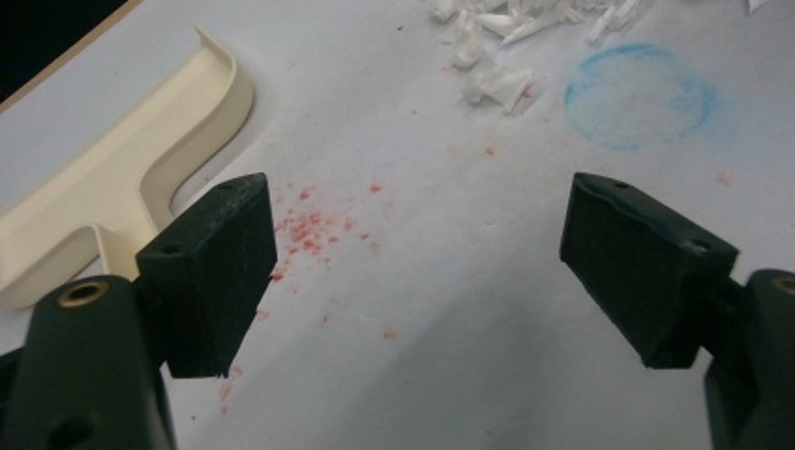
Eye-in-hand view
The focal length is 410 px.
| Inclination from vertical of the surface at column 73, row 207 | 90 degrees |
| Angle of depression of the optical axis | 55 degrees |
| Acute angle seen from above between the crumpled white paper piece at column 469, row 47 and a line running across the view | 83 degrees |
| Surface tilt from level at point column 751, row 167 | 0 degrees |
